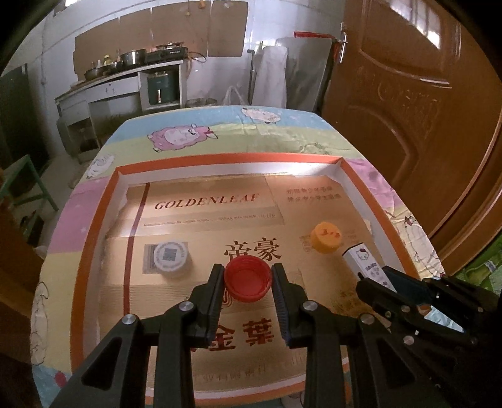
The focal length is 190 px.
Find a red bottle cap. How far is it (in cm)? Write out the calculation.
Pixel: (248, 281)
Edges: (248, 254), (248, 302)
Size in pixels = 302 - 254 = 48 px
True size ≈ 3.0 cm
Depth = focal length × true size / size in pixels = 190 × 3.0 / 48 = 11.9 cm
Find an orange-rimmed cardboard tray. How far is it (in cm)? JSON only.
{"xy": [106, 201], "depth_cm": 16.3}
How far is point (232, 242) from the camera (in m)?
0.169
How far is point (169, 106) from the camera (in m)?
1.263
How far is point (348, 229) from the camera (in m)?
0.192
